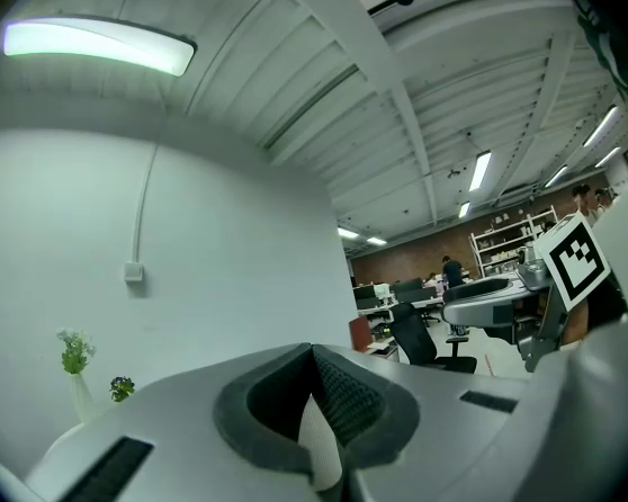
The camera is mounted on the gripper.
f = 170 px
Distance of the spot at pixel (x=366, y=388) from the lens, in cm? About 5.8 cm
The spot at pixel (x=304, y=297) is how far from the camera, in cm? About 136.9 cm
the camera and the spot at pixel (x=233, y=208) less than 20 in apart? No
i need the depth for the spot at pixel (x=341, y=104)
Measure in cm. About 108.5 cm
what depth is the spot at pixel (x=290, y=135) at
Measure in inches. About 54.7 in
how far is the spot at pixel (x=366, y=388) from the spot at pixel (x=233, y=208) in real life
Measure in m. About 1.252 m
